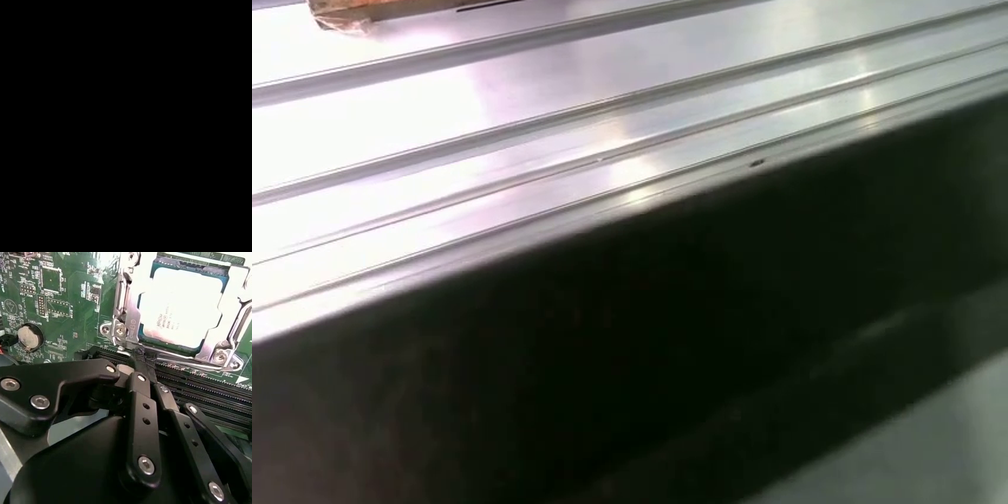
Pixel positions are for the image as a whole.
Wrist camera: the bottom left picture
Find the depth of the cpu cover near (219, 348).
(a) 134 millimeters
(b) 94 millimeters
(a)
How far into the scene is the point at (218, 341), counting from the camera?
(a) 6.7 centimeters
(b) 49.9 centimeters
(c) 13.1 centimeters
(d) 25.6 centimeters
(c)
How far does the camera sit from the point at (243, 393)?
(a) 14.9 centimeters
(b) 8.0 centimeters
(a)
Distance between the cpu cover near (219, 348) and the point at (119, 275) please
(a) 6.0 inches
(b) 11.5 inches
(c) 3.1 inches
(c)
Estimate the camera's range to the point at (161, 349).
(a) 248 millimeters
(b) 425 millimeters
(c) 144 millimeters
(c)
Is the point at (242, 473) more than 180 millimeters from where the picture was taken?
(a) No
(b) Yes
(a)
